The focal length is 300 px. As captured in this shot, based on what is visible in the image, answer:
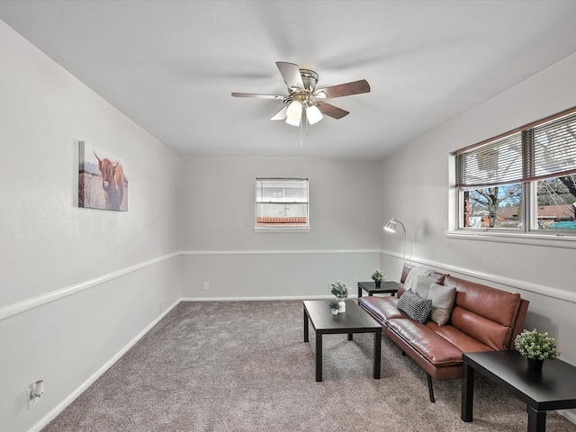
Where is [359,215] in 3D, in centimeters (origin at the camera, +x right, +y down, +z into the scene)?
(128, -1, 531)

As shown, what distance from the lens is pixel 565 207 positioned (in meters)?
2.20

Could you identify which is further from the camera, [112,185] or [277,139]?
[277,139]

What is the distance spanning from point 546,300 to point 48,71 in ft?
12.9

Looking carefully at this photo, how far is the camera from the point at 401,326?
2.72 meters

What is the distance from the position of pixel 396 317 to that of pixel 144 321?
290cm

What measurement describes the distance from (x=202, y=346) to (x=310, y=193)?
118 inches

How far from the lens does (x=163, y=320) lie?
405 centimetres

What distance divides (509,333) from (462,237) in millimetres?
1121

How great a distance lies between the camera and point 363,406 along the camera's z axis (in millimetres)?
2176

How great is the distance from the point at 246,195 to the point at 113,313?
2.77 metres

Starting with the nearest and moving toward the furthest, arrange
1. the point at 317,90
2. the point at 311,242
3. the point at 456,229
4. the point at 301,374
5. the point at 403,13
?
the point at 403,13 < the point at 317,90 < the point at 301,374 < the point at 456,229 < the point at 311,242

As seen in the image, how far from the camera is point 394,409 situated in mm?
2139

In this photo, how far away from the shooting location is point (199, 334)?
3578 mm

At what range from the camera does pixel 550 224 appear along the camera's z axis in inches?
91.3

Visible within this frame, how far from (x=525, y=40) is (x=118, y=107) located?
3.30 metres

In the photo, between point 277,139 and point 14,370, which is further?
point 277,139

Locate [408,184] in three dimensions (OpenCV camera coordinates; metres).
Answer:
(1.74, -0.46, 4.30)

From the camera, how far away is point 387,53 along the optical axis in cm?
198

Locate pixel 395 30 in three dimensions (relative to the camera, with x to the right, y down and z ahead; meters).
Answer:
(0.63, -1.09, 1.73)

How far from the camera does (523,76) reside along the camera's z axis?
2.29 meters

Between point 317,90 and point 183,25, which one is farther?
point 317,90

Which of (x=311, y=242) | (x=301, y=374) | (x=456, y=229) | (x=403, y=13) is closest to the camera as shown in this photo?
(x=403, y=13)
